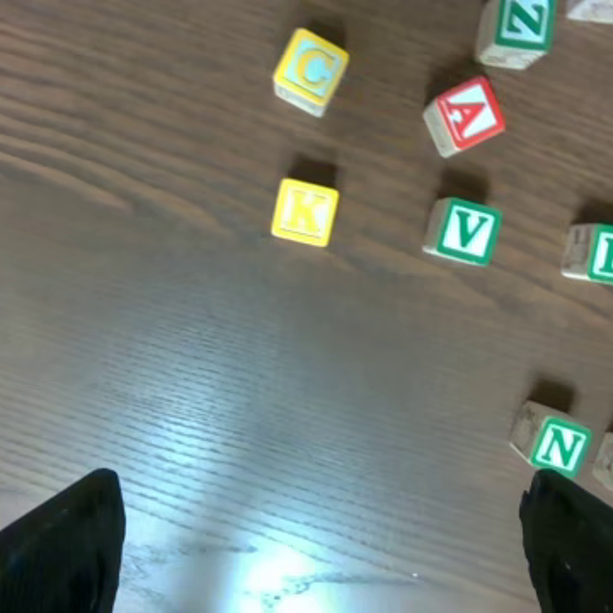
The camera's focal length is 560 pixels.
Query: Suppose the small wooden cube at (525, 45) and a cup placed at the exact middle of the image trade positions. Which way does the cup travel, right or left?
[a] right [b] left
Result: [a] right
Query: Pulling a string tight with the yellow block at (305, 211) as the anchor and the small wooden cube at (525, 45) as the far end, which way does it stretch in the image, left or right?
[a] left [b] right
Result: [b] right
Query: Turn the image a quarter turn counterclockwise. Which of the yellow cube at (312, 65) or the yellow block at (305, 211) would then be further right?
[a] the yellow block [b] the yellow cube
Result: [a] the yellow block
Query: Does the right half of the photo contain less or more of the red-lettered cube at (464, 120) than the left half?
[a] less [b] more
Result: [b] more
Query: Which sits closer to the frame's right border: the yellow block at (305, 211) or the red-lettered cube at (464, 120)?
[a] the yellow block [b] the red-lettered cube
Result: [b] the red-lettered cube
